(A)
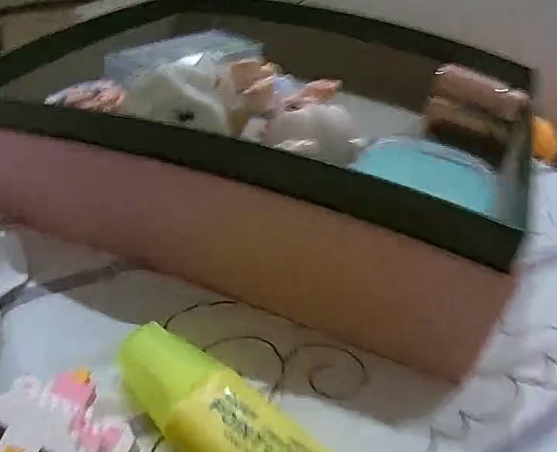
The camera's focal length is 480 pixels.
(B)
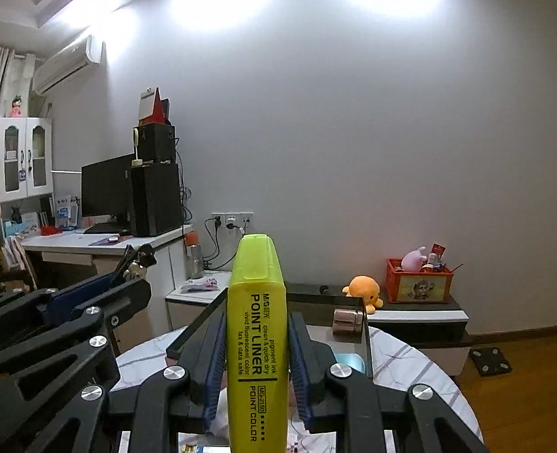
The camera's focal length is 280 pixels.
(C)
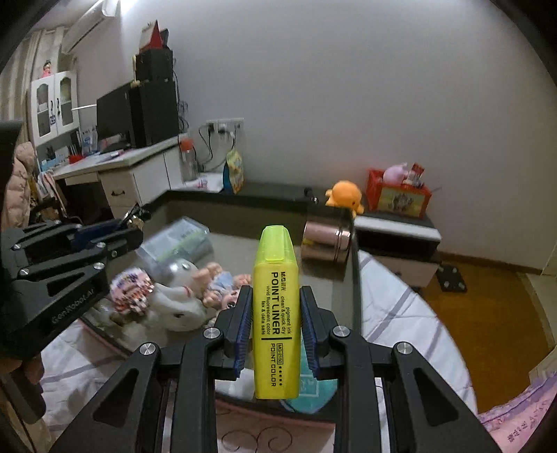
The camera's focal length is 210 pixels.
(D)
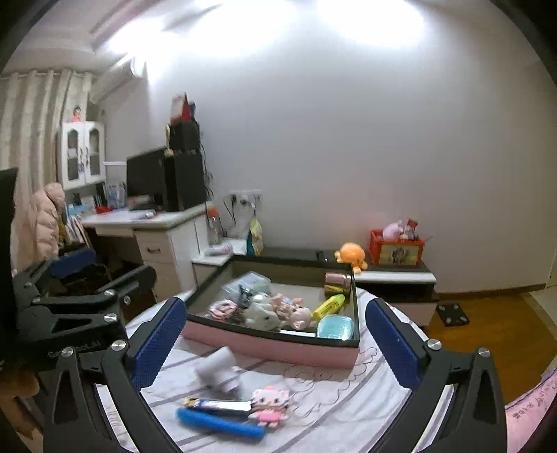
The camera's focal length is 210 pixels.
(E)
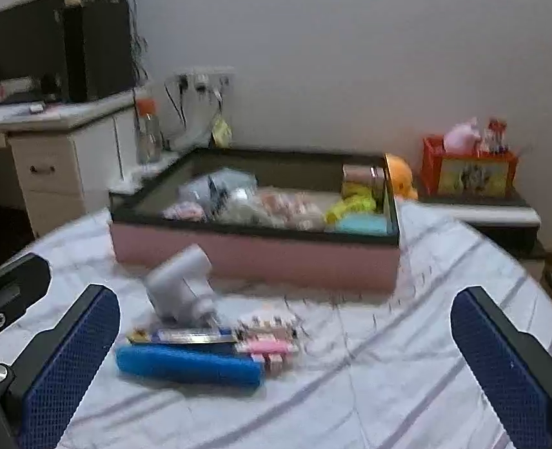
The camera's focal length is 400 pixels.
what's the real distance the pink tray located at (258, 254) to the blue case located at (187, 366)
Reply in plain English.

They're about 13.2 cm apart.

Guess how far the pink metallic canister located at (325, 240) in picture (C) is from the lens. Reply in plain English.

The camera is 23.0 cm from the pink metallic canister located at (325, 240) in picture (C).

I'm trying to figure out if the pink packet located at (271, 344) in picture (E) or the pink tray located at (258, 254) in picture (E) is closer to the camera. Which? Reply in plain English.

That's the pink packet.

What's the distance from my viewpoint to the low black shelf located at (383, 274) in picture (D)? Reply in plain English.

Depth: 105.2 cm.

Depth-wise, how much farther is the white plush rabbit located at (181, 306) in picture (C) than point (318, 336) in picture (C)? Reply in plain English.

I'd say 7.9 cm.

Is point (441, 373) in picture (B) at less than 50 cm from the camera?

yes

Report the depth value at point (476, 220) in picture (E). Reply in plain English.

Somewhere near 111.9 cm.

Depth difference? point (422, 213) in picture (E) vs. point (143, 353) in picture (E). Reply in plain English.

About 22.4 cm.

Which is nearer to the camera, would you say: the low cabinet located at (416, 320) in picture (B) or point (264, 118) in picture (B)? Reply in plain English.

The low cabinet located at (416, 320) in picture (B) sits closer.

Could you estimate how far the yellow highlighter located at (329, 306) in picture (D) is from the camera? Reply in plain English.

Close to 34.4 cm.

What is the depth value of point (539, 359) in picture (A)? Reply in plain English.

Its depth is about 14.3 cm.

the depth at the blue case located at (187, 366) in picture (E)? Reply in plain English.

Its depth is about 24.8 cm.

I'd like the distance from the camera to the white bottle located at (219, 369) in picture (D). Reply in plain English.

Close to 22.0 cm.

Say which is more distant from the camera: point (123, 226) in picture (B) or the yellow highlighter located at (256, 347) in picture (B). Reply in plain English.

That's point (123, 226) in picture (B).

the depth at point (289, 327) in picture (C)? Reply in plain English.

9.8 cm from the camera.

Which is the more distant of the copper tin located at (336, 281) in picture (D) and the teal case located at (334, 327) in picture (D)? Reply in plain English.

The copper tin, by depth.

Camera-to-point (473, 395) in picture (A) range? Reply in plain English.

Looks like 13.1 cm.

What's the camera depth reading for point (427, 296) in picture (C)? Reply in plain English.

It's about 101.1 cm away.

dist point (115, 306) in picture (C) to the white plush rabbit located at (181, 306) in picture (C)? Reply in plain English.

approx 9.2 cm

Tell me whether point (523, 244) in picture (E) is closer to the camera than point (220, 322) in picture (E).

no

